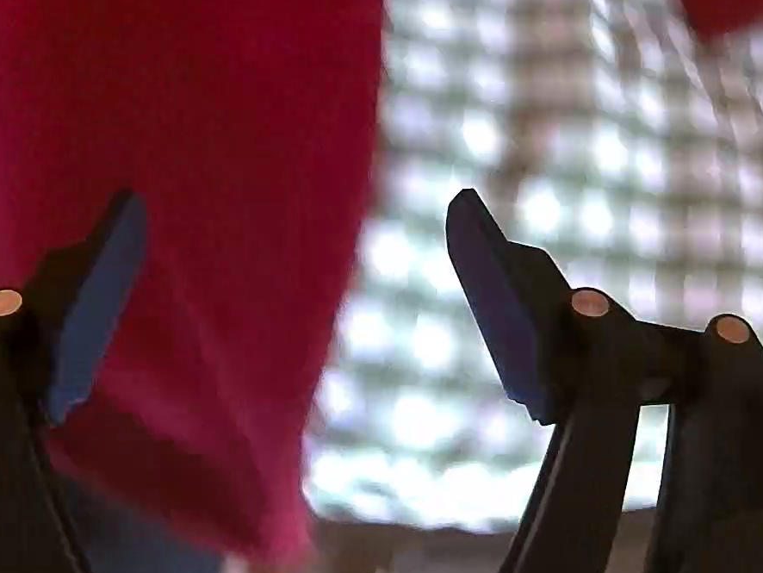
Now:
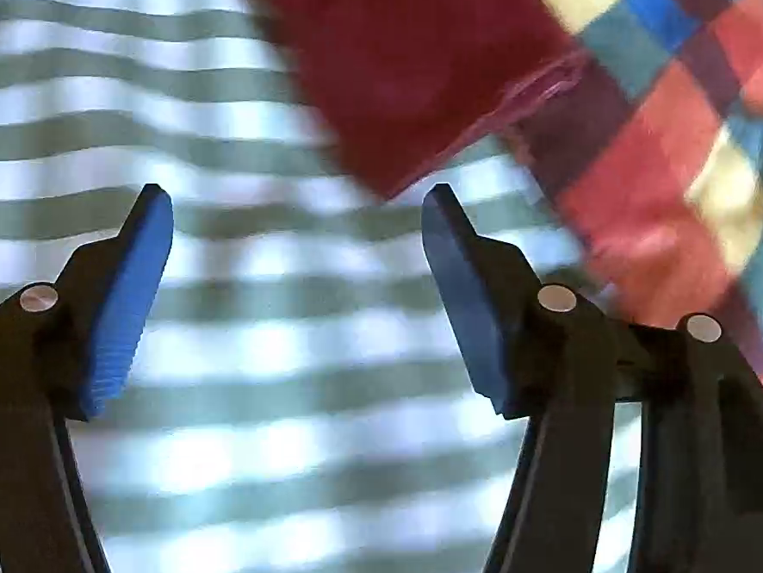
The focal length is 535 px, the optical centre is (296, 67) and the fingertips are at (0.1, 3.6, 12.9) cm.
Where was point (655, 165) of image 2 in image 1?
out of view
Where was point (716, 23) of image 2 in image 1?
out of view
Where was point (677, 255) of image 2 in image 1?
out of view
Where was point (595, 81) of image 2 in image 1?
out of view
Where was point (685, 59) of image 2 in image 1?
out of view
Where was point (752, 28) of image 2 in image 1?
out of view
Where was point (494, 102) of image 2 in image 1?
out of view
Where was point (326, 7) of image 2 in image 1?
out of view
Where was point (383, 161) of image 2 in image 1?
[709, 19]
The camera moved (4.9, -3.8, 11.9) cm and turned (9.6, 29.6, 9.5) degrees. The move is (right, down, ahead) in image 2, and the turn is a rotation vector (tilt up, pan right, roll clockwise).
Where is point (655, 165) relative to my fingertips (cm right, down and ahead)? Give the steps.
Same point in image 1: out of view, so can't triangulate
Depth by eye: about 15.4 cm
Right of the camera: about 12.6 cm
Down from the camera: about 3.4 cm
From the fingertips = (right, down, depth) - fingertips = (12.6, 3.4, 15.4) - (0.1, 3.6, 12.9) = (12.5, -0.2, 2.5) cm
Would closing now pinch that exact spot? no
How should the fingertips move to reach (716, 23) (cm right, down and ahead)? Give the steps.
Same point in image 1: out of view, so can't triangulate
Depth by eye: about 18.5 cm
Right of the camera: about 18.9 cm
Down from the camera: about -2.0 cm
From the fingertips = (right, down, depth) - fingertips = (18.9, -2.0, 18.5) - (0.1, 3.6, 12.9) = (18.8, -5.6, 5.6) cm
Would closing now pinch that exact spot? no
